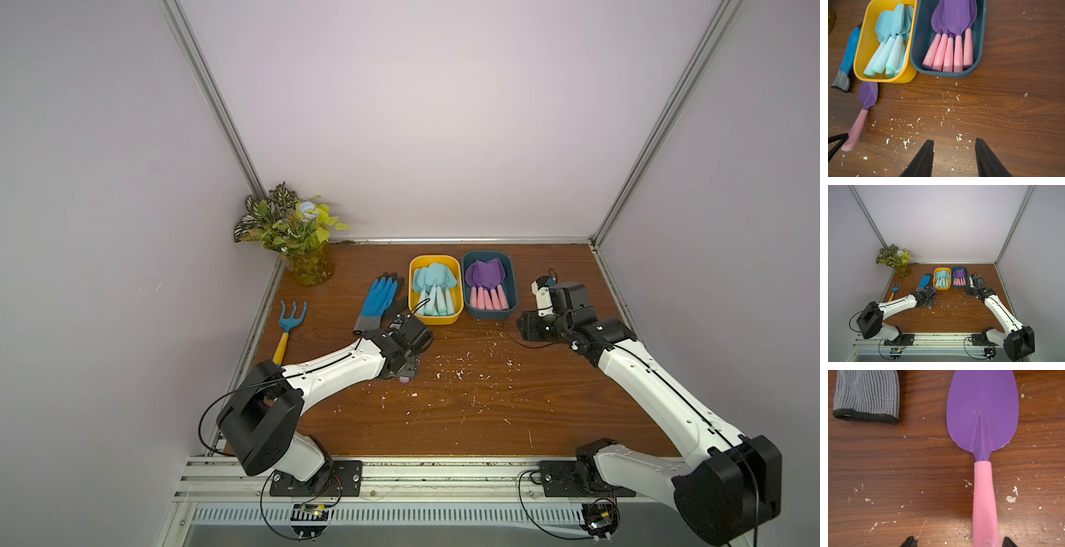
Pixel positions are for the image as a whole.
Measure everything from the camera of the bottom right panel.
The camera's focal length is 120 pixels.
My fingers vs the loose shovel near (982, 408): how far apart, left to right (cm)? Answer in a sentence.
It comes to 2.5 centimetres right.
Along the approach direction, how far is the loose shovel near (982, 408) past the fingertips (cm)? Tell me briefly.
Something like 7.5 centimetres.
